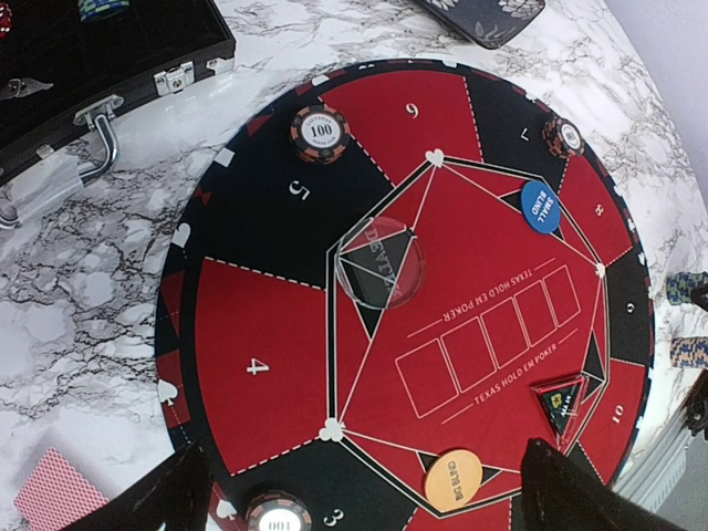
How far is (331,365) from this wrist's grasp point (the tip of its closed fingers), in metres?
0.136

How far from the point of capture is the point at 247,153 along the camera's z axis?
231 millimetres

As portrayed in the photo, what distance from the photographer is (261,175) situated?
0.231 meters

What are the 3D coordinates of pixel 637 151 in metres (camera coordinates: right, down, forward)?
(0.372, -0.164, 0.390)

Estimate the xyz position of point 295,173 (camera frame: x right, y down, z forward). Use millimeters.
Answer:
(-43, -66, 239)

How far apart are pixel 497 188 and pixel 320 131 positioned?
15.2 cm

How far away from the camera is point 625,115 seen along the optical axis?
0.395m

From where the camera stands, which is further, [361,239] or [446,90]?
[446,90]

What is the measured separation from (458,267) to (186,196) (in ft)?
0.635

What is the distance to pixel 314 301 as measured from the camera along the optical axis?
0.231 metres

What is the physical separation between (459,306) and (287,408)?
0.452 feet

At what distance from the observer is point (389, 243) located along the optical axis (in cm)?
24.6

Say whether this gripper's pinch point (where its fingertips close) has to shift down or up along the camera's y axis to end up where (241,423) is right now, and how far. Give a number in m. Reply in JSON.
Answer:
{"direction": "down", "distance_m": 0.037}

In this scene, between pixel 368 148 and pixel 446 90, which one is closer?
pixel 368 148

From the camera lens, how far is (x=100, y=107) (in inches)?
7.07

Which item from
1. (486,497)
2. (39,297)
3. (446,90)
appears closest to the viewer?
(39,297)

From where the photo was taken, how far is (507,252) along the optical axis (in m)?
0.282

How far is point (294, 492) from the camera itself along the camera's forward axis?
20.8cm

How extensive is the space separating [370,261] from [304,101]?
0.126 meters

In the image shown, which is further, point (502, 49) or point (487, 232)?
point (502, 49)

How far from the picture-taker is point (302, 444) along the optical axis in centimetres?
21.5

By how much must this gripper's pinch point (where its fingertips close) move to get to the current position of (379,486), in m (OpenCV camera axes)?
(0.012, 0.091, 0.132)

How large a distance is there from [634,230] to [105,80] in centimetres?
51.2

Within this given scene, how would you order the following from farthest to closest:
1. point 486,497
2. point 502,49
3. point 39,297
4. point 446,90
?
point 502,49
point 446,90
point 486,497
point 39,297

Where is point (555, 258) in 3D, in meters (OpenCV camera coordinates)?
(0.172, -0.013, 0.299)

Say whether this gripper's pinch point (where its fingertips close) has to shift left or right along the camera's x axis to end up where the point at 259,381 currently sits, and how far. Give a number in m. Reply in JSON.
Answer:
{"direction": "left", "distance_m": 0.062}

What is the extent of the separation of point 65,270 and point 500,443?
33.2cm
